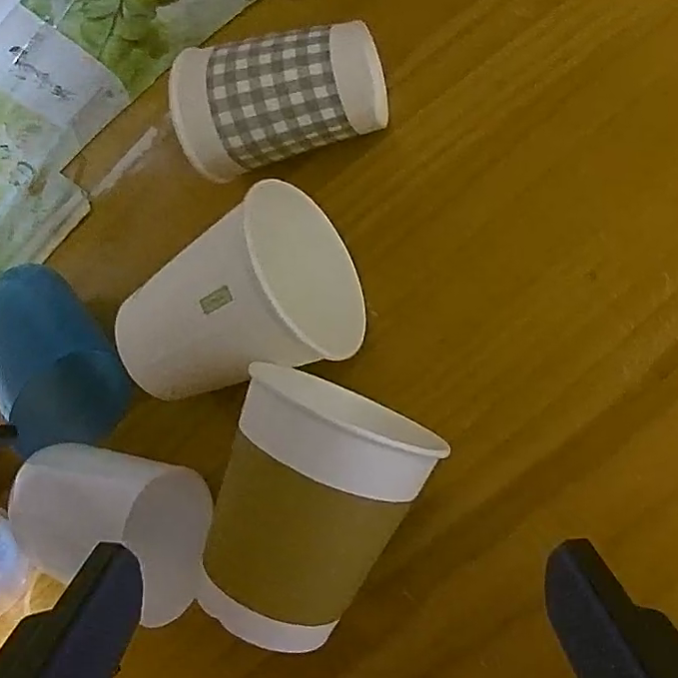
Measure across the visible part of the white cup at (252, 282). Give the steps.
True size ≈ 10.0 cm
Opposite edges: (118, 315), (350, 258)
Size in the image = sqrt((350 - 118)^2 + (315 - 258)^2) = 239 px
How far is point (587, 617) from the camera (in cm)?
9.6
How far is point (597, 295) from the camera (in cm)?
21.6
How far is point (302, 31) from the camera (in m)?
0.24
